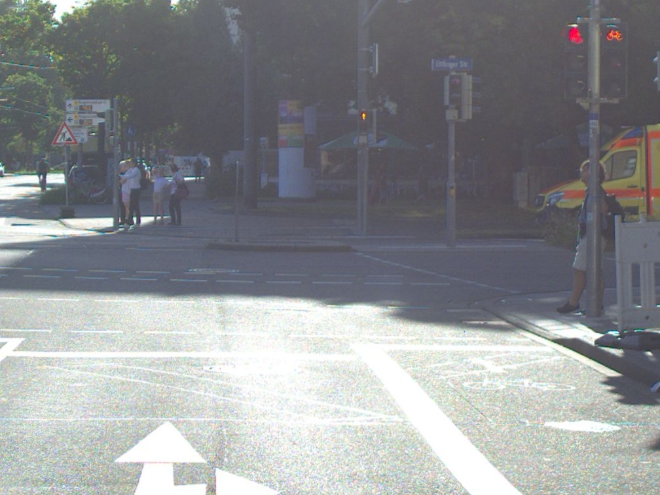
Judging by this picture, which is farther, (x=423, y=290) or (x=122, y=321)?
(x=423, y=290)

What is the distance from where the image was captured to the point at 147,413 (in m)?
14.3

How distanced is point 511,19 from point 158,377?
140 ft

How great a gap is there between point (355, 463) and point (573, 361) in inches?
287

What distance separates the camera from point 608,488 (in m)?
11.4

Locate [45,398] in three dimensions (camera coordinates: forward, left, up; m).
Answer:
(15.26, 1.94, -1.02)

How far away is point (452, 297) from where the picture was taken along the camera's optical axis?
29.1 meters

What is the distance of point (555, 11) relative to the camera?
5880cm

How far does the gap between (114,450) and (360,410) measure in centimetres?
278

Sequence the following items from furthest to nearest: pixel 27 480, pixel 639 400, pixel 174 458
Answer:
1. pixel 639 400
2. pixel 174 458
3. pixel 27 480

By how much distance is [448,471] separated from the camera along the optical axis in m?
11.9

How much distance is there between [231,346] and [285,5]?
146 ft

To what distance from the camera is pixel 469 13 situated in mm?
59521

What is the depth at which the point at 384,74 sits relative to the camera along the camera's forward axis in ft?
184

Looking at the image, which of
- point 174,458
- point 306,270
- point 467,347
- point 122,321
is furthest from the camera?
point 306,270

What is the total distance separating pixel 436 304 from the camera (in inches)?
1087

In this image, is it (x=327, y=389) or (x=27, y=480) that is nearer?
(x=27, y=480)

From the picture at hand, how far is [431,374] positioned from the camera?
17686 mm

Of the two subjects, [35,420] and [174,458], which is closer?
[174,458]

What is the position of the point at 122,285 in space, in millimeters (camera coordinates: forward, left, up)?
(29623, 2755, -495)

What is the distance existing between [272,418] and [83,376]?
2827 millimetres

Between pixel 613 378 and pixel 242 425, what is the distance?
4915mm

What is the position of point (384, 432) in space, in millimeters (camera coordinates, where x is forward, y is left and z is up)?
(13702, -334, -1119)
